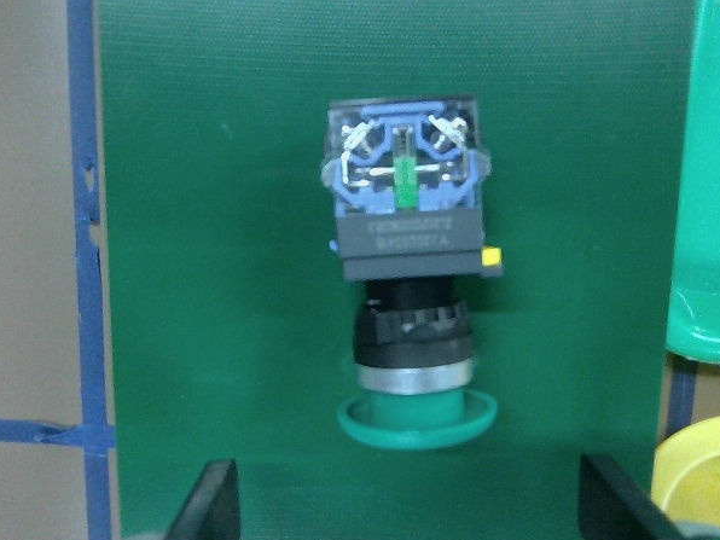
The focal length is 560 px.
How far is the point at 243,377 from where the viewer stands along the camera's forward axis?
0.15 meters

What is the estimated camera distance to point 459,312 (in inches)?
5.02

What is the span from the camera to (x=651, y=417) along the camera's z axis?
15.2 centimetres

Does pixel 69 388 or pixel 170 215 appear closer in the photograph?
pixel 170 215

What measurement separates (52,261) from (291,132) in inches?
5.33

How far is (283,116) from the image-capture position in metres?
0.14

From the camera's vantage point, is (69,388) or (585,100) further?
(69,388)

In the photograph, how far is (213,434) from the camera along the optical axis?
15.7 centimetres

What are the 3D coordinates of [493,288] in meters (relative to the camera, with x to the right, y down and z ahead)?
(0.036, 0.005, 0.149)

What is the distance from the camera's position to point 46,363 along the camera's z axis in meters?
0.23

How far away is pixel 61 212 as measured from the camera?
22.1cm

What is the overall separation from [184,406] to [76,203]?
11.0 cm

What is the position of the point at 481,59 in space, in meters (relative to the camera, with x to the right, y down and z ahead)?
(0.031, -0.053, 0.141)

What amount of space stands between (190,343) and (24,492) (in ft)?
0.49

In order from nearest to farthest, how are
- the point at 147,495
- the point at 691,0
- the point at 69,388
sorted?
the point at 691,0 < the point at 147,495 < the point at 69,388

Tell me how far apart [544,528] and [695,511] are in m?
0.11

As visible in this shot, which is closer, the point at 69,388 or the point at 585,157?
the point at 585,157

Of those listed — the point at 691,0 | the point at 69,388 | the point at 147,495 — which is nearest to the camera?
the point at 691,0

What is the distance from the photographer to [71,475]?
23.6 centimetres

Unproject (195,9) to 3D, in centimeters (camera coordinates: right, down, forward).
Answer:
(-4.2, -6.6, 14.2)

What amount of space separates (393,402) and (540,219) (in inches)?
2.44

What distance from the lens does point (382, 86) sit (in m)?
0.14

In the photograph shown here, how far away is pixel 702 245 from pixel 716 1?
0.09m
